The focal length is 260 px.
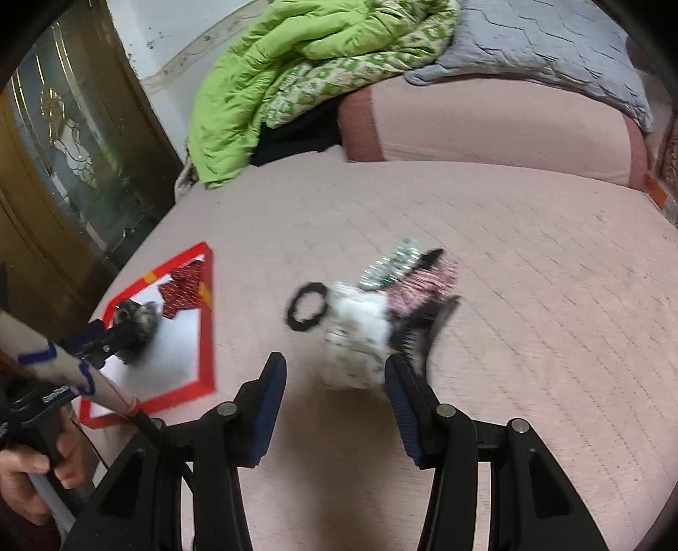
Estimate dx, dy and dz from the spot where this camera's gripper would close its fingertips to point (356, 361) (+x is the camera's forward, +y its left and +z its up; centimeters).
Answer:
(4.0, -1.3, -1.0)

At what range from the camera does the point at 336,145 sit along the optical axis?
589 mm

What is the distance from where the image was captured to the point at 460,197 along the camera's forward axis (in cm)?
33.9

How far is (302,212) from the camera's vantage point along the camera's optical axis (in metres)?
0.41

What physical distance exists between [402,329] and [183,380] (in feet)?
0.80

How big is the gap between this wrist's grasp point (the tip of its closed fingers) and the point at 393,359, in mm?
32

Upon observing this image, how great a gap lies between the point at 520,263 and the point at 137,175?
49.65 inches

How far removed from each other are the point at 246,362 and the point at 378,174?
38.9 cm

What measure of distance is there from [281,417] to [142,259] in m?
0.57

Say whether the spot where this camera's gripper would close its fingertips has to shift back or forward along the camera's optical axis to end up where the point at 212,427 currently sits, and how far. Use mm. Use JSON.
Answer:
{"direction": "back", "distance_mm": 64}

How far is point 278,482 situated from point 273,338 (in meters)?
0.15

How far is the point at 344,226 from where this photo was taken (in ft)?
1.18

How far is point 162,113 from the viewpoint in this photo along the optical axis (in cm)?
76.0

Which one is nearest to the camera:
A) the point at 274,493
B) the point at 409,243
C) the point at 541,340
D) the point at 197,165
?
the point at 274,493

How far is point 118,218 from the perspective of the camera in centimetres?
74.7

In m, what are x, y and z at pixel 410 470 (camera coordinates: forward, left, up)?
(0.151, -0.055, -0.131)

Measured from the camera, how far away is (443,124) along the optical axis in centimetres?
40.3

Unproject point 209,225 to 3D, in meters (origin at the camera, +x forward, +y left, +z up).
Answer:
(0.493, 0.266, 0.139)

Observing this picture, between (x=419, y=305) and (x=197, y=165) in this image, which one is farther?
(x=197, y=165)

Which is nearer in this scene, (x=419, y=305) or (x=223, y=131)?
(x=419, y=305)

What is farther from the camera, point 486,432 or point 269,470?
point 269,470

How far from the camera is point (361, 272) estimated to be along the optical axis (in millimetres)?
293

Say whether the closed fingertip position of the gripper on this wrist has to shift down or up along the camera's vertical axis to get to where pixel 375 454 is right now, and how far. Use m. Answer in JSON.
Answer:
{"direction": "down", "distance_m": 0.086}

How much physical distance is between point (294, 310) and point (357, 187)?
0.877 feet

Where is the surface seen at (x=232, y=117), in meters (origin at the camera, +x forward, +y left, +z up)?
(0.509, 0.256, 0.436)

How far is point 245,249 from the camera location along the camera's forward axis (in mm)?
388

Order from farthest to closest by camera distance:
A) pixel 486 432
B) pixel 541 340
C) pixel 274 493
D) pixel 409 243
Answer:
pixel 409 243
pixel 541 340
pixel 274 493
pixel 486 432
